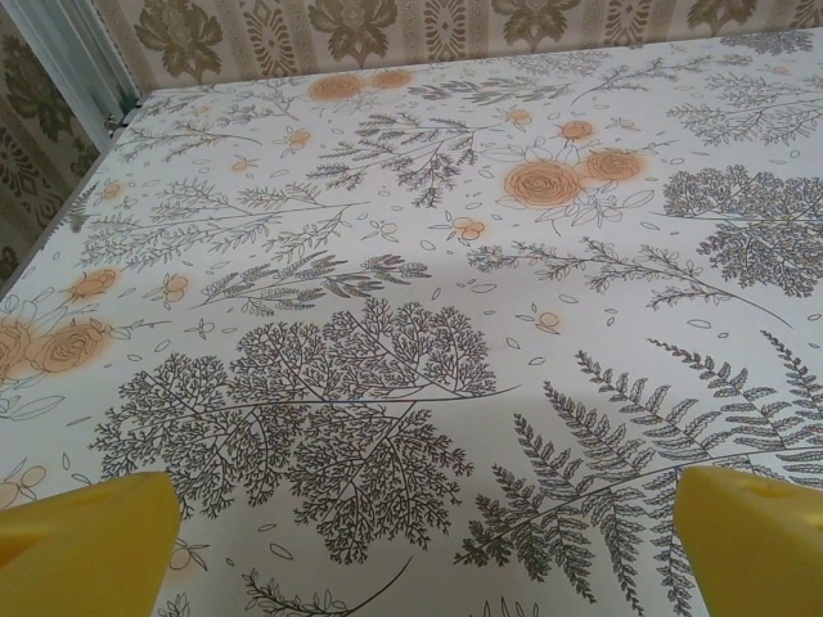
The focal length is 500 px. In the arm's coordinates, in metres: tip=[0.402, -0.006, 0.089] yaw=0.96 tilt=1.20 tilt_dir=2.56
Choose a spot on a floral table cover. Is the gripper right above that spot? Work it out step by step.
Floral table cover: pixel (425, 321)
Spot straight below the gripper: (446, 592)
Offset right in the picture ≈ -0.003 m
Offset up in the picture ≈ 0.103 m
Picture right, in the arm's axes = (cos(yaw), sin(yaw)) = (cos(0.96), sin(0.96)) = (0.574, 0.819)
Picture up, in the arm's axes = (-sin(yaw), cos(yaw)) = (-0.819, 0.574)
Move = offset right × picture right + offset up × picture up = -0.003 × (0.574, 0.819) + 0.103 × (-0.819, 0.574) = (-0.086, 0.057) m
New position = tip + move = (0.402, -0.006) + (-0.086, 0.057) = (0.316, 0.051) m
Distance to move = √((-0.086)² + 0.057²) = 0.103 m
Lined up (within 0.02 m)? 0.103 ≥ 0.02, so no
